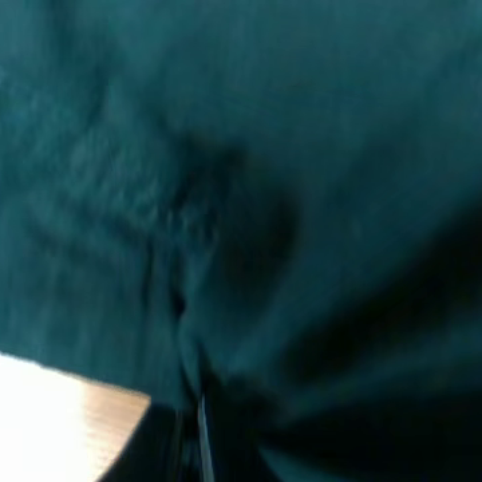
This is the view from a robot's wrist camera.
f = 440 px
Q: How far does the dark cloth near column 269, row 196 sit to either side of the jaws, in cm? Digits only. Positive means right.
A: 1.9
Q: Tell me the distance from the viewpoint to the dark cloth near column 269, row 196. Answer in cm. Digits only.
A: 10.6
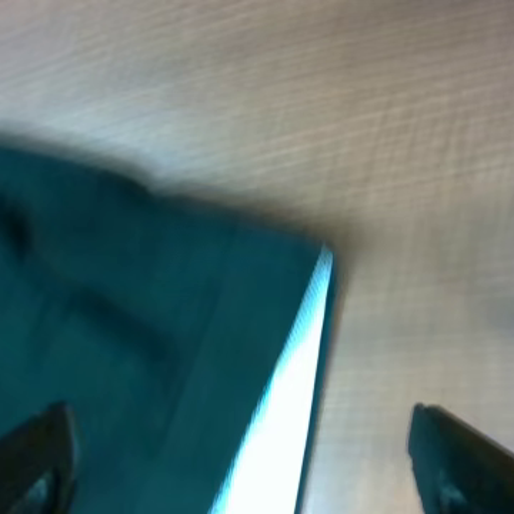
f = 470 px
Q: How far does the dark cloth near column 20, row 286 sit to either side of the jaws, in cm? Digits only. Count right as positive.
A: -12.3
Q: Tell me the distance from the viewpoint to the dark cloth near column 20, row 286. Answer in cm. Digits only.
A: 24.3
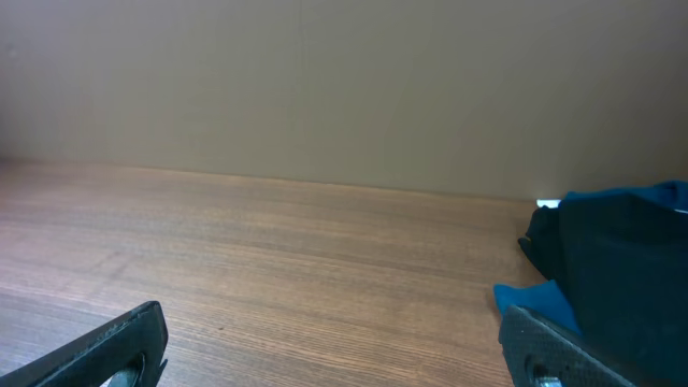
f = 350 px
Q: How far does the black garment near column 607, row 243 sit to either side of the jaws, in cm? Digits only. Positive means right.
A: 29.7
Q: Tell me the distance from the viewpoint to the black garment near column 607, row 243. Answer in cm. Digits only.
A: 38.7
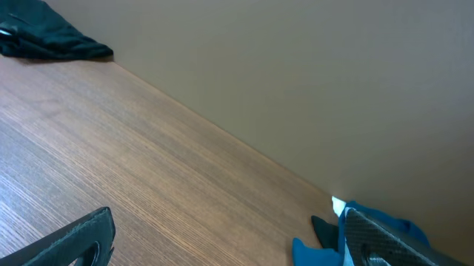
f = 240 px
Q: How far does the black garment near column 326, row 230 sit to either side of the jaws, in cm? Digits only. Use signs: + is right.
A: 17.5
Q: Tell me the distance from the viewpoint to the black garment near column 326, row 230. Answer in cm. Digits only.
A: 45.8
